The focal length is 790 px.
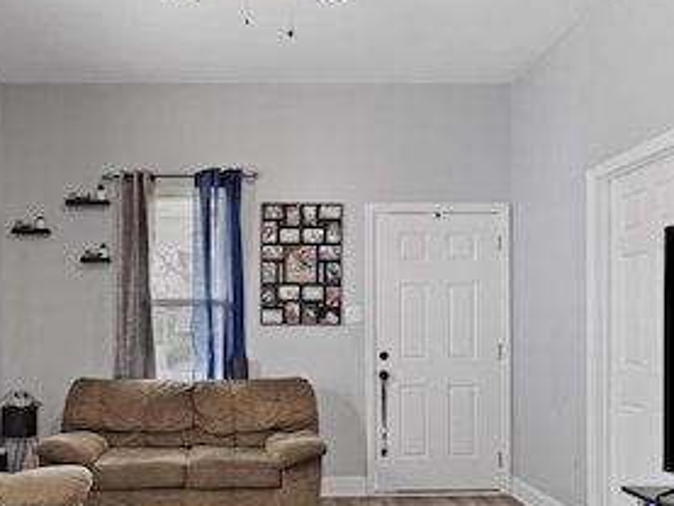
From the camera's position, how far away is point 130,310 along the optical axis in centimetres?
546

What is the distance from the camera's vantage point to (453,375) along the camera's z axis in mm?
5910

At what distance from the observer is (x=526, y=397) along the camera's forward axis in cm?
564

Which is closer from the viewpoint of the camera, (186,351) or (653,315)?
(653,315)

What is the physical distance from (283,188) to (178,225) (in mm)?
817

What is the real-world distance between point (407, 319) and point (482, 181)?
1.18 meters

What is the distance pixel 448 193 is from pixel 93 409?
302 centimetres

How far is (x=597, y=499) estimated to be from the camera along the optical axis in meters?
4.49

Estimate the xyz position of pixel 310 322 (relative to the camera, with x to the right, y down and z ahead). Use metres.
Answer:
(-0.21, 0.52, 5.82)

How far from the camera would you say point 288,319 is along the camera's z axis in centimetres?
580

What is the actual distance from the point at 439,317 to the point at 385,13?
2277mm

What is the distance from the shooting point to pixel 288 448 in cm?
469

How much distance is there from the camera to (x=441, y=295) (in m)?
5.98

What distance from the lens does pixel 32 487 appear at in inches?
128

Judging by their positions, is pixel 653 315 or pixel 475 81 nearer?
pixel 653 315

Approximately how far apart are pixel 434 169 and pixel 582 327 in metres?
1.84

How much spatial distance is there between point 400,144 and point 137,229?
2.04m

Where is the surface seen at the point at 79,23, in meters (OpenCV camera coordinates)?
(-1.52, -1.34, 4.66)

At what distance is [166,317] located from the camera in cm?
571

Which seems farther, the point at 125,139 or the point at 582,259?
the point at 125,139

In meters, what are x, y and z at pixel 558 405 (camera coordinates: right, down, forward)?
(1.38, 0.97, 5.08)
